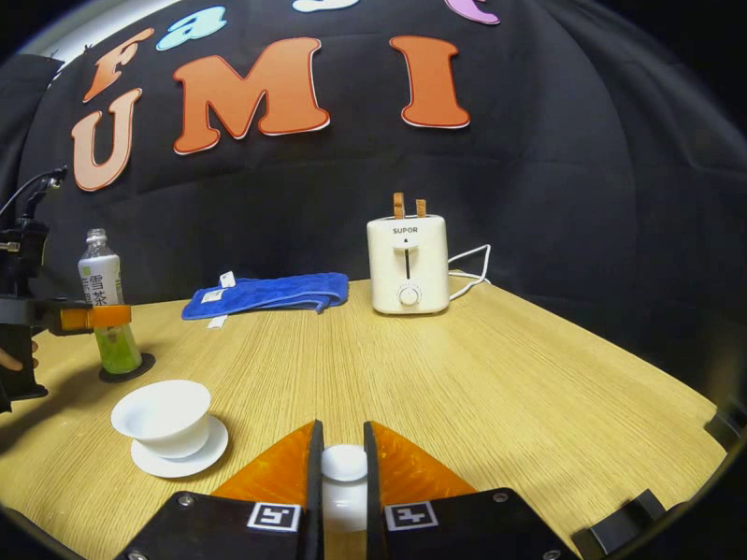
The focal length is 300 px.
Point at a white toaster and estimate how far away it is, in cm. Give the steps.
Position in the image: (409, 245)
Opposite edges: (369, 257), (447, 251)
Apparent size = √((447 - 369)² + (257 - 251)²) = 78 px
Real size ≈ 12.0 cm
Distance = focal length × real size / apparent size = 300 × 12.0 / 78 = 46.2 cm
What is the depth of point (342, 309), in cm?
54.3
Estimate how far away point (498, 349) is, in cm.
31.5
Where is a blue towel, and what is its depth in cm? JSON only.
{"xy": [309, 292], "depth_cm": 59.5}
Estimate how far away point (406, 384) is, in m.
0.28
